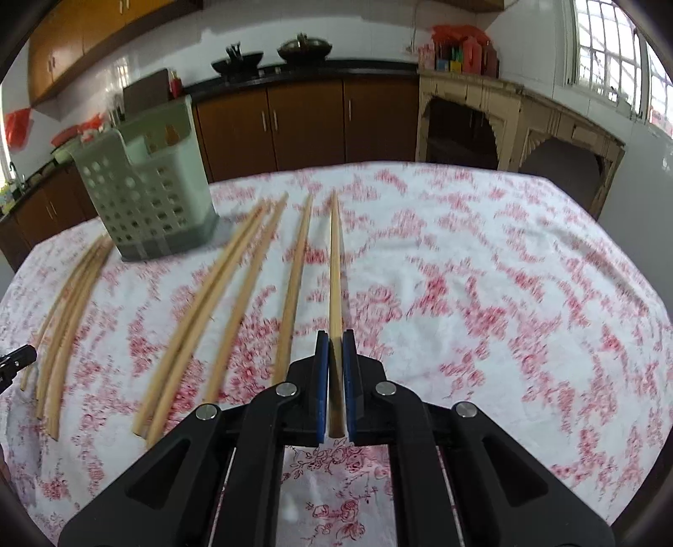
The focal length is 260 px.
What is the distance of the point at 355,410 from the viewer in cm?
7.3

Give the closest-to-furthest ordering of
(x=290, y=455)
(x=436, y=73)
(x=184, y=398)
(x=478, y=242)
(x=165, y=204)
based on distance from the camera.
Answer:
(x=290, y=455) → (x=184, y=398) → (x=165, y=204) → (x=478, y=242) → (x=436, y=73)

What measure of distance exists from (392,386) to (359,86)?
4.585 ft

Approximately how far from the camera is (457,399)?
12.8 centimetres

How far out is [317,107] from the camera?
1129 mm

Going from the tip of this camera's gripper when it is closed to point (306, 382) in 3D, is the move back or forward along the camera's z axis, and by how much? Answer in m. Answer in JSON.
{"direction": "back", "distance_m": 0.044}

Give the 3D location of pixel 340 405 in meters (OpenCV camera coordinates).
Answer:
(0.002, 0.061, 0.109)

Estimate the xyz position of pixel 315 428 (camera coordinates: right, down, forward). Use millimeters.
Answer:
(-6, 46, 67)

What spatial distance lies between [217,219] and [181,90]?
71.68 inches

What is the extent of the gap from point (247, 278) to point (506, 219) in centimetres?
30.1

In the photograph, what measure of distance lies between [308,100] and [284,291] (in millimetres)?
1265

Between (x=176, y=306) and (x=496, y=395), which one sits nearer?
(x=496, y=395)

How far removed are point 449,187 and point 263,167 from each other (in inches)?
48.82

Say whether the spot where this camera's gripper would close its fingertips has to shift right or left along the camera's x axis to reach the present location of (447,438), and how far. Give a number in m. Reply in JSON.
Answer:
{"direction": "right", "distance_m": 0.033}

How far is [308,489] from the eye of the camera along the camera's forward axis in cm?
9.6

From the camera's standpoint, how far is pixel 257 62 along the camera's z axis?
1.073 metres

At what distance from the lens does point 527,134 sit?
52.6cm

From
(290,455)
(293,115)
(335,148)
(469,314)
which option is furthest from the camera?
(335,148)

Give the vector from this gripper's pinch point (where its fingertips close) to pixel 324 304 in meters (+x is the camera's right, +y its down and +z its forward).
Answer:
(-0.009, -0.014, 0.055)

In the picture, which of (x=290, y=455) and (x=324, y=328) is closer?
(x=290, y=455)

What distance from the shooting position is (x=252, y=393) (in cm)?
13.6

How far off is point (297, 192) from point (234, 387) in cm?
24.2

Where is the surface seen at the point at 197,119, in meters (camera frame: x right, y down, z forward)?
(-0.728, -0.807, 1.044)

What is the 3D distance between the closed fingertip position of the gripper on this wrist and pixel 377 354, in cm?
3.7

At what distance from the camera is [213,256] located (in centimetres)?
22.9

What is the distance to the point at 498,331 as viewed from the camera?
0.159 m

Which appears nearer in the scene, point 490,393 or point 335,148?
point 490,393
